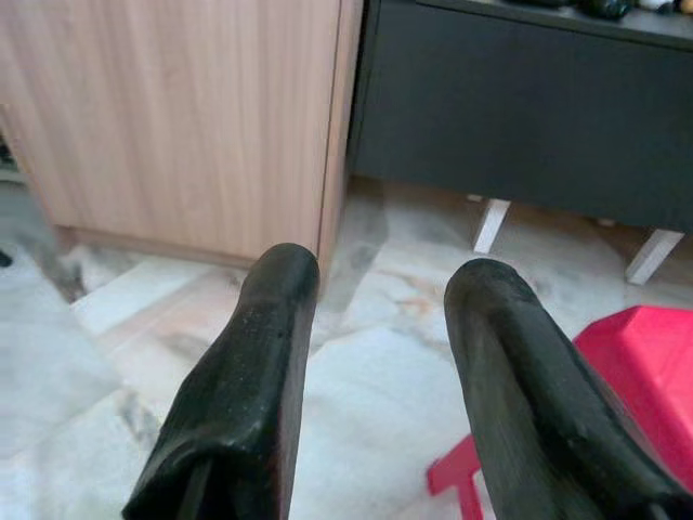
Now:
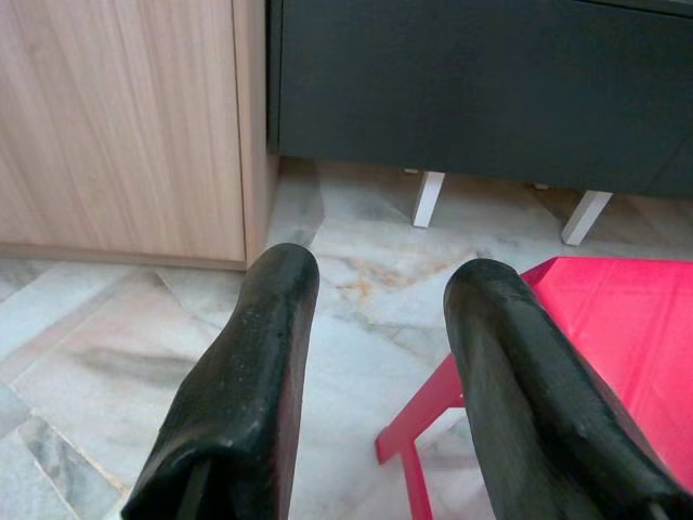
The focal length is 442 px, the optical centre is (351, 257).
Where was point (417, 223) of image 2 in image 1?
[477, 249]
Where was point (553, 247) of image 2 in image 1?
[615, 284]
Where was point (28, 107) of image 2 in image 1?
[154, 120]
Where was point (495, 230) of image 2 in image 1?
[555, 262]
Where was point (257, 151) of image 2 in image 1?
[338, 169]
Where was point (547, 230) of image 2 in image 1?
[609, 267]
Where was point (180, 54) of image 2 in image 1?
[286, 81]
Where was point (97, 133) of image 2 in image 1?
[206, 145]
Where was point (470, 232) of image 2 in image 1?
[530, 262]
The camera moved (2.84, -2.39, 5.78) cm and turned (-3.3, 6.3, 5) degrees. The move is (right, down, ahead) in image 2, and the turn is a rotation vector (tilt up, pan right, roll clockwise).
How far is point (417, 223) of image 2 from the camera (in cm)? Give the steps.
Same point in image 1: (477, 249)
Lens distortion: small
Without the rotation = (477, 249) rotated by (3.3, -6.3, -5) degrees = (424, 215)
Parallax in y = 215 - 223 = -8 px, too small to triangulate
Depth ≈ 110.8 cm
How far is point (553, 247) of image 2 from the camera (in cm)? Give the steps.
Same point in image 1: (615, 284)
Lens distortion: small
Without the rotation = (615, 284) rotated by (3.3, -6.3, -5) degrees = (553, 238)
Parallax in y = 238 - 247 = -9 px, too small to triangulate
Depth ≈ 113.4 cm
